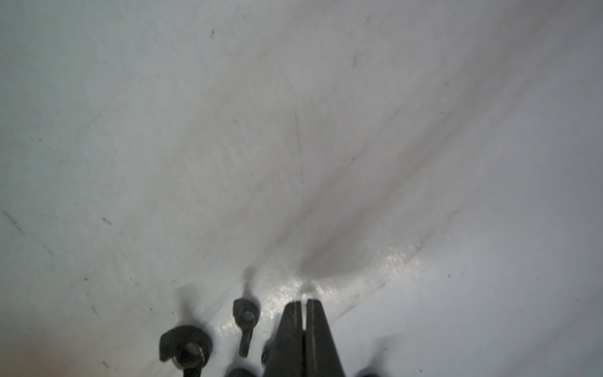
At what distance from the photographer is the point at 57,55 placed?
0.099 m

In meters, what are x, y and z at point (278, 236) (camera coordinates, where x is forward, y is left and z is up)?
(0.107, 0.011, -0.020)

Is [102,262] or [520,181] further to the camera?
[102,262]

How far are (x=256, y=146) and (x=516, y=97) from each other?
0.103 meters

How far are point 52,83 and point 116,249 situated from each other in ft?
0.243

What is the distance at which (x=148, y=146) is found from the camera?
10.4cm

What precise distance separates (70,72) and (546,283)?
0.222 meters

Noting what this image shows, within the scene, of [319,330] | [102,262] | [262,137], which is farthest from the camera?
[102,262]

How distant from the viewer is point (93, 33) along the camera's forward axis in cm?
9.5

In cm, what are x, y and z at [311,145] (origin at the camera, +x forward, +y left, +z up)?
(9.7, -0.4, 1.7)

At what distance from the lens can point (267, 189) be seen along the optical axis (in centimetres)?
10.3

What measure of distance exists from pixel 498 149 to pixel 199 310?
0.150 metres

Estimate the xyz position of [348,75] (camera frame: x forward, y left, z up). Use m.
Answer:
(0.090, -0.018, 0.041)

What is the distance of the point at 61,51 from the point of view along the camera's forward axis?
0.323ft

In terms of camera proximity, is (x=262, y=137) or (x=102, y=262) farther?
(x=102, y=262)

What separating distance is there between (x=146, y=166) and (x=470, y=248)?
0.481 ft

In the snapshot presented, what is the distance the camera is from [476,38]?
8.3cm

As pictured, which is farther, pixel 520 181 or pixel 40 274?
pixel 40 274

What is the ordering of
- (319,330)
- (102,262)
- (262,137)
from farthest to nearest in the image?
1. (102,262)
2. (262,137)
3. (319,330)

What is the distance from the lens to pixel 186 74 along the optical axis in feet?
0.314

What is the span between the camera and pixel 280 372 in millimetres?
63

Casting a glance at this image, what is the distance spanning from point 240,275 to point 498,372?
0.129 meters

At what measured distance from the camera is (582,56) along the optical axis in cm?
8.0
